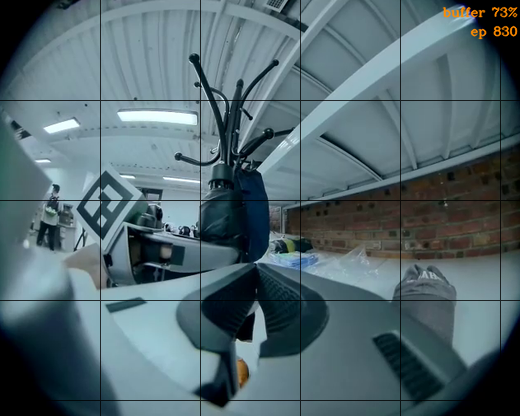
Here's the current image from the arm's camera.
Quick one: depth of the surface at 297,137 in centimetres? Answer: roughly 27.8 cm
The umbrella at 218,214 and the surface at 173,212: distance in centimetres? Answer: roughly 517.4 cm
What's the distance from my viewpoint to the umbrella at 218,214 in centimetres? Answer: roughly 14.6 cm
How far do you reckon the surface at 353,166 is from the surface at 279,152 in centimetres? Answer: roughly 31.0 cm
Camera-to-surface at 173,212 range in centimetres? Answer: roughly 417.9 cm
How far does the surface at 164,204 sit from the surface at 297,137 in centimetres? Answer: roughly 533.1 cm
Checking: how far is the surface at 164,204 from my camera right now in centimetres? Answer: roughly 407.5 cm
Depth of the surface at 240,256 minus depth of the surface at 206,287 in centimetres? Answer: roughly 7.9 cm
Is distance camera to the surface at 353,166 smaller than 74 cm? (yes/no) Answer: yes
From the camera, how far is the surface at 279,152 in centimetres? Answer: roughly 35.9 cm
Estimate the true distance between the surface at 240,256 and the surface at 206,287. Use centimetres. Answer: roughly 8.0 cm
